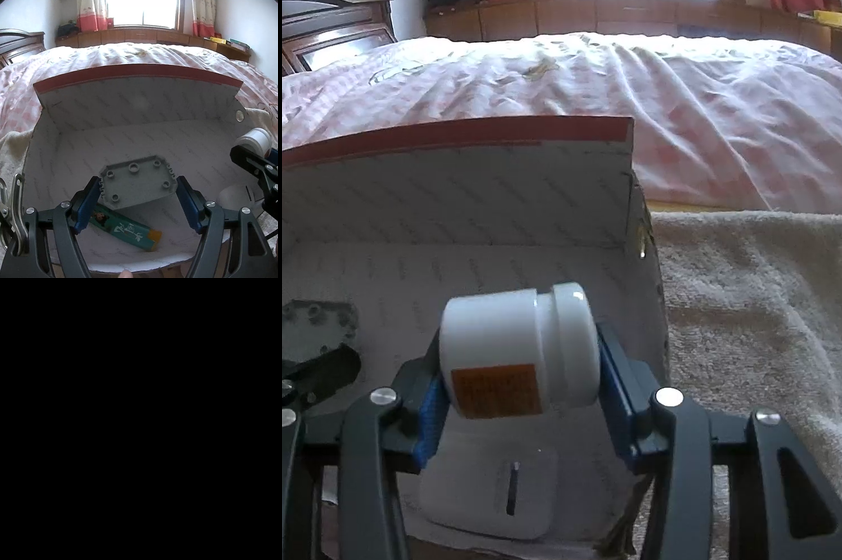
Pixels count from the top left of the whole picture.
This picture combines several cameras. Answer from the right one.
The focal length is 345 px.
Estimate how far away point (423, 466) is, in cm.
6.5
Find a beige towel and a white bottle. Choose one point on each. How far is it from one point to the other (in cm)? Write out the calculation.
Beige towel: pixel (790, 319), depth ≈ 14.3 cm
White bottle: pixel (520, 341), depth ≈ 8.8 cm
Difference across the image ≈ 14.8 cm
Depth difference = 14.3 - 8.8 = 5.5 cm
Distance = √(difference across the image² + depth difference²) = √(14.8² + 5.5²) = 15.8 cm
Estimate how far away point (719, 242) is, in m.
0.190
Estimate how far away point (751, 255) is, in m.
0.178
